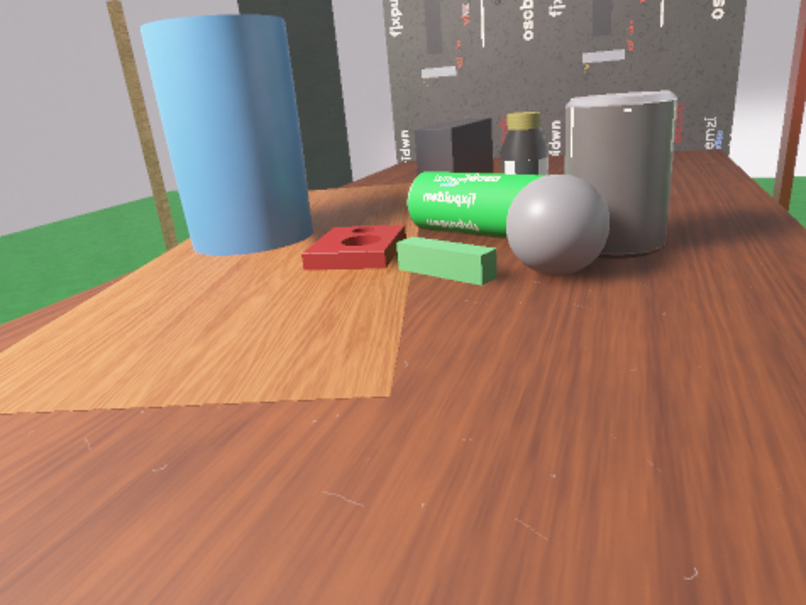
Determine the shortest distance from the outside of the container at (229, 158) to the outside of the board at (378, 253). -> about 3.7 centimeters
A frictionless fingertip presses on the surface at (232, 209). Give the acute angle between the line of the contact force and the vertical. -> about 89 deg
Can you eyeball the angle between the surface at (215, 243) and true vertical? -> about 2 deg
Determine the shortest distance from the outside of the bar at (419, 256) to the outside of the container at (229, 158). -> about 14.3 centimeters
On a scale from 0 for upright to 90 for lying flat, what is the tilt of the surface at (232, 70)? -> about 0 deg
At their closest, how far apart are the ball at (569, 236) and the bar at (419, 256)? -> about 0.9 centimeters
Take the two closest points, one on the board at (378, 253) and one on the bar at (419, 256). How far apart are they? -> about 1.1 centimeters
